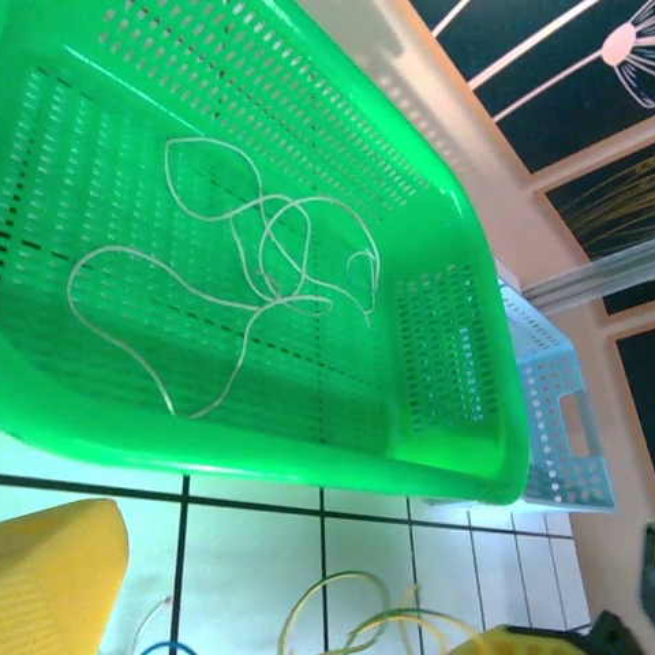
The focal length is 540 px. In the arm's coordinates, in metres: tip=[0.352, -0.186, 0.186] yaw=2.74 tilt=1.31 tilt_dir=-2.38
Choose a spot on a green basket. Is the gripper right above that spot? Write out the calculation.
Green basket: at (71, 92)
Going straight down, the gripper lands: left of the picture
Gap right in the picture ≈ -0.048 m (measured in the arm's xy plane; from this camera angle, the point appears right of the landing spot)
Gap up in the picture ≈ 0.230 m
Picture right, in the arm's axes = (cos(yaw), sin(yaw)) = (cos(2.74), sin(2.74)) = (-0.920, 0.391)
Picture up, in the arm's axes = (-sin(yaw), cos(yaw)) = (-0.391, -0.920)
Move = gap right × picture right + gap up × picture up = -0.048 × (-0.920, 0.391) + 0.230 × (-0.391, -0.920) = (-0.046, -0.230) m
Target = tip + move = (0.352, -0.186) + (-0.046, -0.230) = (0.306, -0.416) m
Length of the move = √((-0.046)² + (-0.230)²) = 0.235 m
Lined up (within 0.02 m)? 0.235 ≥ 0.02, so no
